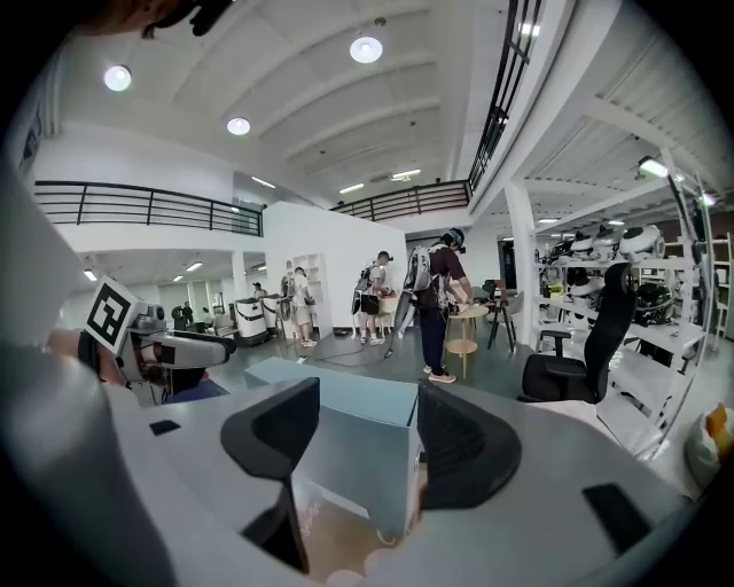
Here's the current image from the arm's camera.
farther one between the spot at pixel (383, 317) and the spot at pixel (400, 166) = spot at pixel (400, 166)
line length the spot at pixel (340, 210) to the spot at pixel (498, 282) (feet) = 18.4
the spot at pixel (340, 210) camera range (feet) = 17.5
